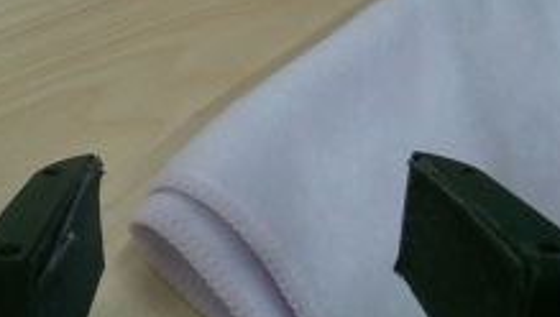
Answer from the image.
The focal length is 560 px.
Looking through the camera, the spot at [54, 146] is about 15.7 cm away.
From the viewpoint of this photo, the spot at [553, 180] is 22.5 cm away.
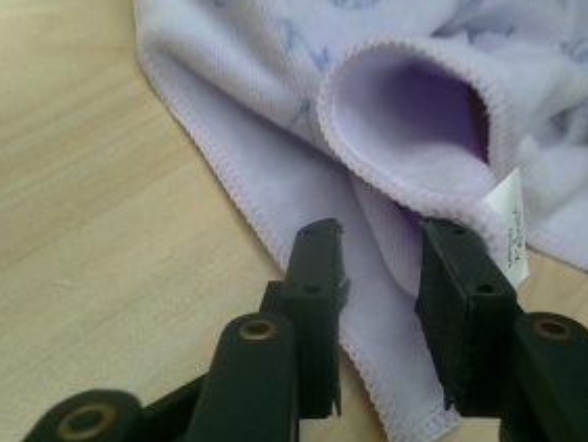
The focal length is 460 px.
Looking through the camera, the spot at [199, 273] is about 13.0 cm away.
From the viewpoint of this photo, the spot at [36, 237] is 12.3 cm away.
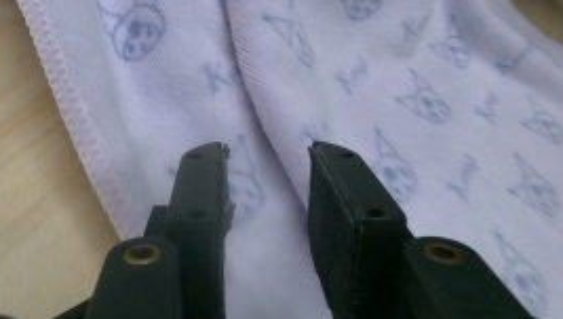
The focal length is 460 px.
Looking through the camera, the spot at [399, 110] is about 18.9 cm away.
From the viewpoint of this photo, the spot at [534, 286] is 17.9 cm away.
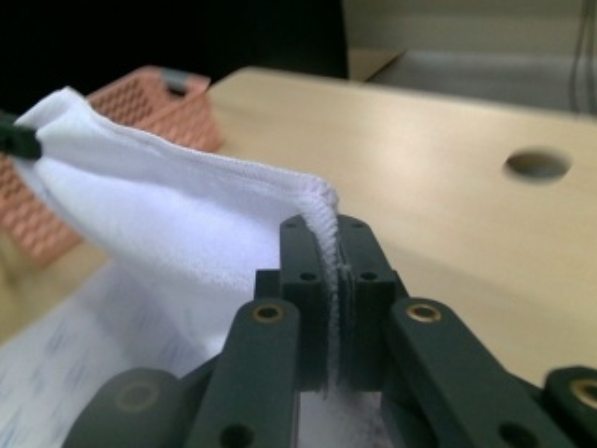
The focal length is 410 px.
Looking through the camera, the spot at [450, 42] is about 146.1 cm away.
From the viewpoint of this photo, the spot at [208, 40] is 113.7 cm away.
